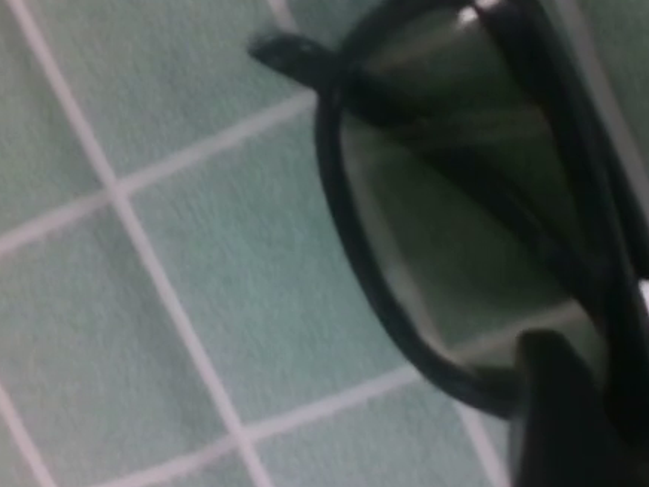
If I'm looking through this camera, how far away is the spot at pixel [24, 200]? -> 6.5 in
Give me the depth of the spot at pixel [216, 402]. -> 6.5 in
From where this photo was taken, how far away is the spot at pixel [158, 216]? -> 6.3 in
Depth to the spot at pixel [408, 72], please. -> 5.6 in
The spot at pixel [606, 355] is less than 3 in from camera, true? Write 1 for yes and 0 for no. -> 0
